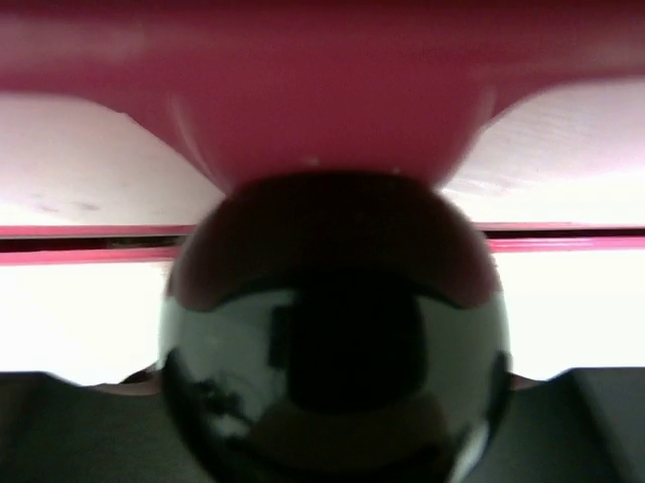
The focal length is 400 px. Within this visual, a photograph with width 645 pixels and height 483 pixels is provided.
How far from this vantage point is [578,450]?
0.036m

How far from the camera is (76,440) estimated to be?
38mm

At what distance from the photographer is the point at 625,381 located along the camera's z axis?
0.110 feet

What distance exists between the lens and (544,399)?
4.1 centimetres

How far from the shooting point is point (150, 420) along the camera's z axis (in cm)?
4.4

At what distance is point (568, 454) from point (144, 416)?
0.044m

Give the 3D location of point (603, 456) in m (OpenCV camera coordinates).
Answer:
(0.023, 0.018, 0.033)

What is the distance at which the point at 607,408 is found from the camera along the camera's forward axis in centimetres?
3.3

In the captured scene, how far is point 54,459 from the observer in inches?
1.39

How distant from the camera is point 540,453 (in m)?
0.041

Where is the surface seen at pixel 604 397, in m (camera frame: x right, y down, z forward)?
(0.023, 0.013, 0.033)

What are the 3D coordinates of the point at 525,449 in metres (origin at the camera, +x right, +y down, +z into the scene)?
(0.022, 0.023, 0.045)

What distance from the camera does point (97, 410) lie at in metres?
0.041

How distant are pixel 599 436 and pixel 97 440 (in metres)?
0.048
